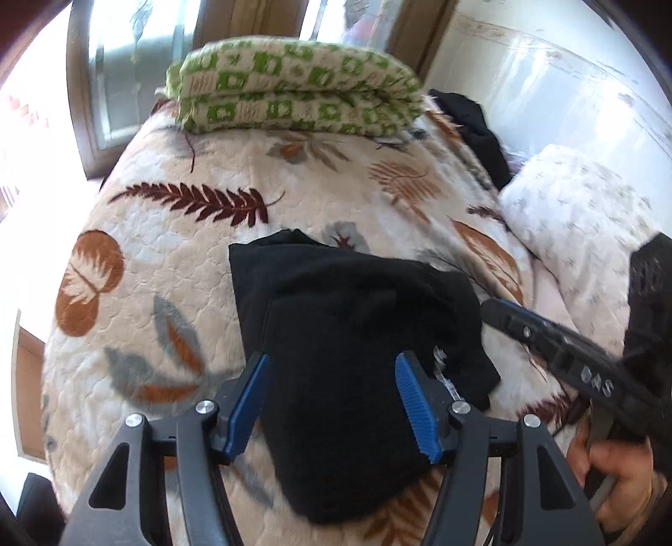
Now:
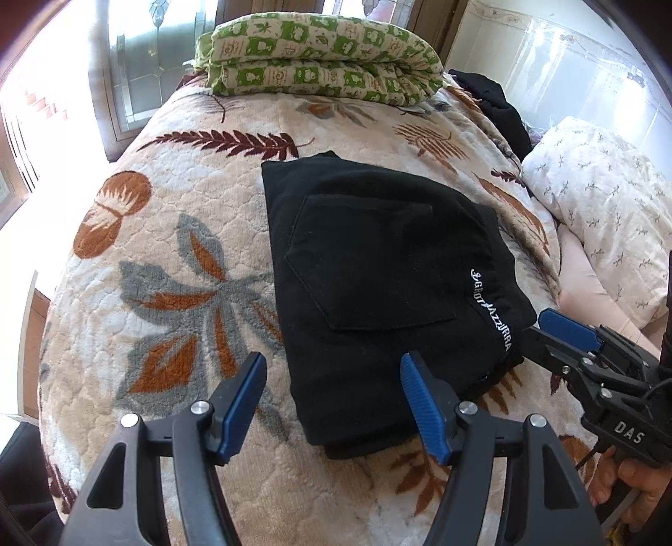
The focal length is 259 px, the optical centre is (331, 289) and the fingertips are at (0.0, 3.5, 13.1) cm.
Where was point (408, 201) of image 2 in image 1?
[371, 289]
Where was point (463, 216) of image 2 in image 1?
[427, 297]
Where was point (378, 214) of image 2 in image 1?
[341, 308]
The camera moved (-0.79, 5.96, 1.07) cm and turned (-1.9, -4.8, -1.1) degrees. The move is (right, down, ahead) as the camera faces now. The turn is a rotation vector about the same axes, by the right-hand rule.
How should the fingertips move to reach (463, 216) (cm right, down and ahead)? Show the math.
Match in image 1: (427, 297)
Lens distortion: too large to triangulate
Depth ~ 17.0 cm
Right of the camera ~ 9.8 cm
Down from the camera ~ -5.4 cm
Offset = (right, down, depth) - fingertips = (9.8, -5.4, 17.0) - (0.0, 3.5, 13.1) = (9.8, -8.9, 3.9) cm
Would closing now pinch that exact spot? no
